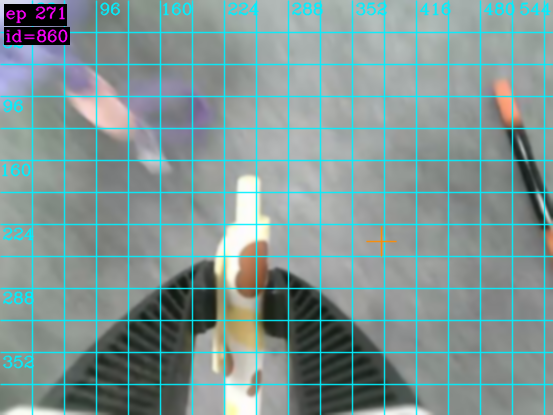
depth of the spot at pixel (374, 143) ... 302 mm.
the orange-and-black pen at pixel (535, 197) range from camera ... 298 mm.
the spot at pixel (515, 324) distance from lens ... 296 mm.
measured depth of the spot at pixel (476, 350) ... 293 mm.
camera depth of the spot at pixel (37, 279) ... 286 mm.
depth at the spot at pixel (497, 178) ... 304 mm.
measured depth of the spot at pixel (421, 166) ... 302 mm.
